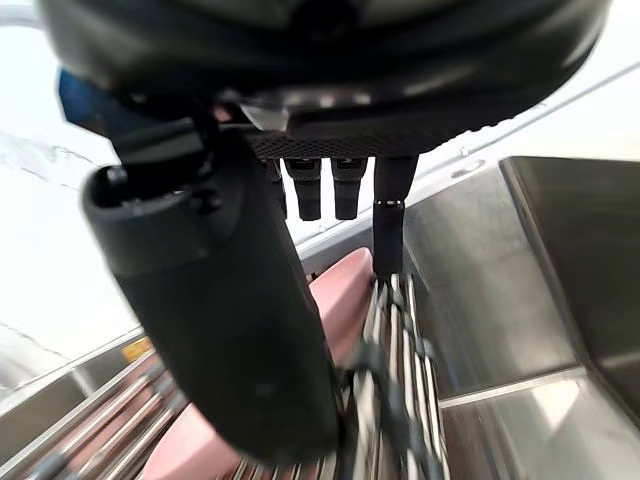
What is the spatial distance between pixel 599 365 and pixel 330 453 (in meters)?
0.286

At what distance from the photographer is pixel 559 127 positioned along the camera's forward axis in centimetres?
32.7

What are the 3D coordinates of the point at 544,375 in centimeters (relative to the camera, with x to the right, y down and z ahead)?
(19.9, 11.9, 26.9)

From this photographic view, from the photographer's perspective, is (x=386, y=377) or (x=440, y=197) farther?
(x=440, y=197)

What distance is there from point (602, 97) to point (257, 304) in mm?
432

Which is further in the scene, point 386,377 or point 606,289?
point 606,289

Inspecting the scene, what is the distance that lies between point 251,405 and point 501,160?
0.819 ft

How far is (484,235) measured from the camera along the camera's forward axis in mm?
250

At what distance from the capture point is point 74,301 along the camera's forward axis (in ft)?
2.132

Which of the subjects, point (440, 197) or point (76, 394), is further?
point (76, 394)

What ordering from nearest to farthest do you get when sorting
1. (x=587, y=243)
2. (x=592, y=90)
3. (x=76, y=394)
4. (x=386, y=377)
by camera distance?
(x=386, y=377), (x=587, y=243), (x=592, y=90), (x=76, y=394)

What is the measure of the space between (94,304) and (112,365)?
0.672ft

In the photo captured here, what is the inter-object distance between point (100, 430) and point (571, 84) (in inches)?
21.24

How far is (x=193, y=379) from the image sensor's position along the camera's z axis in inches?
2.43

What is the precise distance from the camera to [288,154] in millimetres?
76

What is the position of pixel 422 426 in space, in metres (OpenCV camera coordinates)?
(0.035, 0.066, 0.108)

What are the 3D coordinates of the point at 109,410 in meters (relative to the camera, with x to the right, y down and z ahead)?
(-0.150, 0.117, 0.210)

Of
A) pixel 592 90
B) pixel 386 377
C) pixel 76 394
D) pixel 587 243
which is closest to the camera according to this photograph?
pixel 386 377

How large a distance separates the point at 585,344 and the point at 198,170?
1.077 feet

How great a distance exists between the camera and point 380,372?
0.336 feet

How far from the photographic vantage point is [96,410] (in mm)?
216

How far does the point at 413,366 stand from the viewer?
12.1cm

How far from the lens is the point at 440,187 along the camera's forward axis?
0.253 metres
